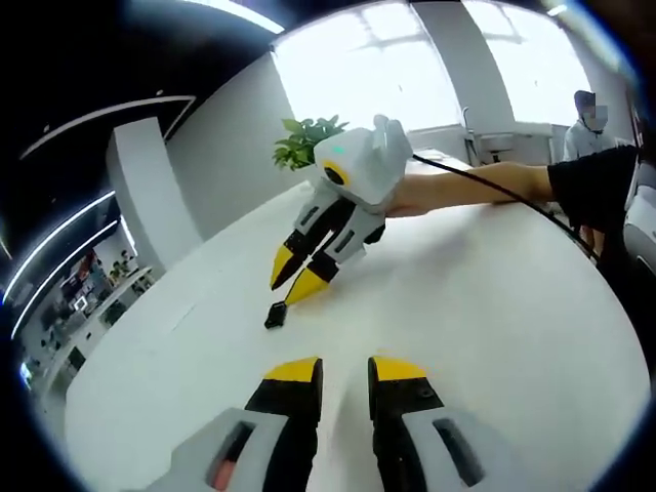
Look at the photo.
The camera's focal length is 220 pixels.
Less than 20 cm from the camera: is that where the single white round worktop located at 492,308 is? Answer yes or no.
Yes
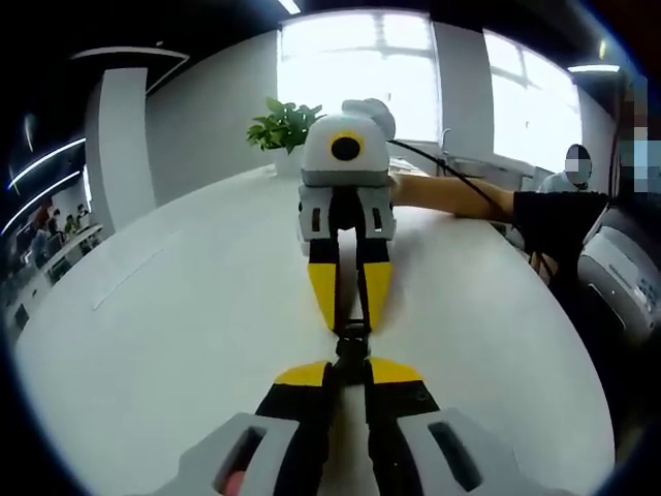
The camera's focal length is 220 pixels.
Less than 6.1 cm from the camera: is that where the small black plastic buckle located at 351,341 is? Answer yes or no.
No
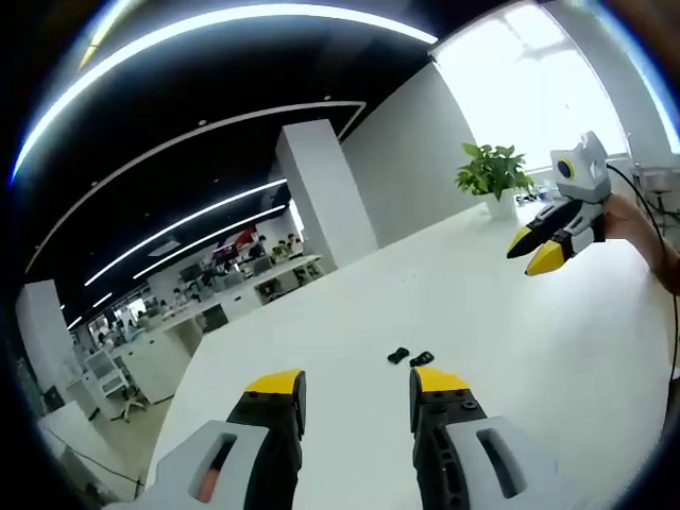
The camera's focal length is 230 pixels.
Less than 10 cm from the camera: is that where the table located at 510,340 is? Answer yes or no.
No
